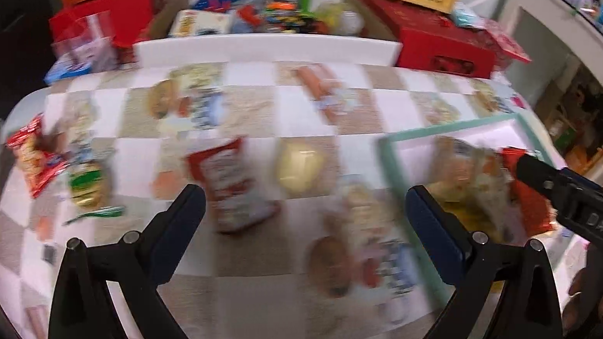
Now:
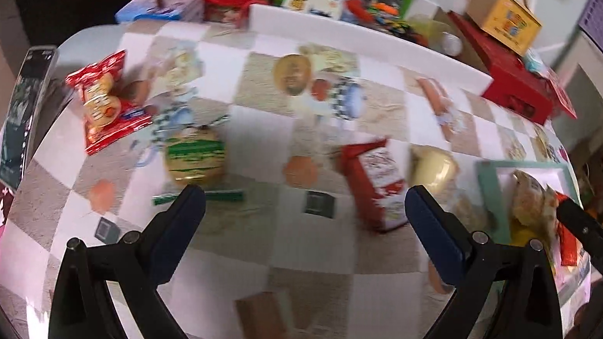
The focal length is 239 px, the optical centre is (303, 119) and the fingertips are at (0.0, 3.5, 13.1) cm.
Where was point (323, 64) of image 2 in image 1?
[189, 82]
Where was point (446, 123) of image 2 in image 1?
[328, 106]
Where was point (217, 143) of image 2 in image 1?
[98, 172]
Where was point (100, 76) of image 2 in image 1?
[29, 136]
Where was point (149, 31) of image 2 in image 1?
[62, 89]
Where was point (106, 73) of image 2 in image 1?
[32, 133]
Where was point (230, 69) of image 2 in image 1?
[116, 108]
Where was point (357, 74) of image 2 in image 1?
[221, 83]
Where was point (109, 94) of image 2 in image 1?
[35, 149]
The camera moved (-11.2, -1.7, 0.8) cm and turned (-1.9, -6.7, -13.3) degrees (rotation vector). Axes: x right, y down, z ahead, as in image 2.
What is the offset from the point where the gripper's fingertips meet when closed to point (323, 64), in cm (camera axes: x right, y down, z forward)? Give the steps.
Match in image 1: (189, 82)
Lens distortion: too large to triangulate
Estimated depth ≈ 26.1 cm
Right of the camera ≈ 2.3 cm
Down from the camera ≈ -6.2 cm
Offset = (right, down, depth) − fingertips = (2.3, -6.2, 26.1) − (0.0, 3.5, 13.1) = (2.3, -9.7, 13.0) cm
Would closing now pinch that exact spot? no
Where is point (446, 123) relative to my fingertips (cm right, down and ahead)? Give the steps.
Match in image 1: (328, 106)
Lens distortion: too large to triangulate
Estimated depth ≈ 26.0 cm
Right of the camera ≈ 17.9 cm
Down from the camera ≈ 0.5 cm
Offset = (right, down, depth) − fingertips = (17.9, 0.5, 26.0) − (0.0, 3.5, 13.1) = (17.9, -3.0, 12.9) cm
Would closing now pinch that exact spot? no
